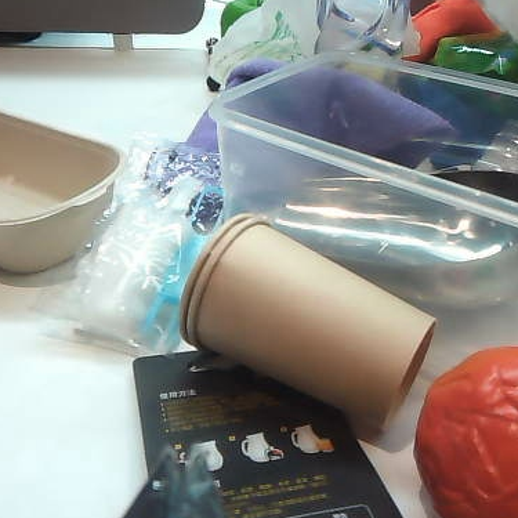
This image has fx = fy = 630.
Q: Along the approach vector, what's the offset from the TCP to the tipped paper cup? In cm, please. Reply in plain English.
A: Approx. 14.5 cm.
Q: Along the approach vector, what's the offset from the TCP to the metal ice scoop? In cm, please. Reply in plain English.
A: Approx. 18.4 cm.
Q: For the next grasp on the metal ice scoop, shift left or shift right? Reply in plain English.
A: I'm going with right.
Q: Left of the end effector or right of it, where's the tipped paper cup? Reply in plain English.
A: Easy: right.
